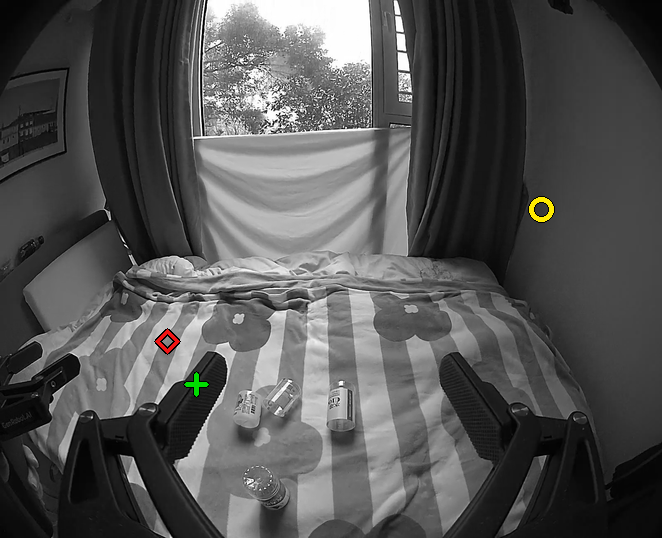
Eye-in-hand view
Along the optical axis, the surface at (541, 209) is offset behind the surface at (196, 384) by 68 centimeters.
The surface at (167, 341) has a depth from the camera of 68 centimeters.
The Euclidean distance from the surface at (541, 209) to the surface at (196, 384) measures 120 centimeters.
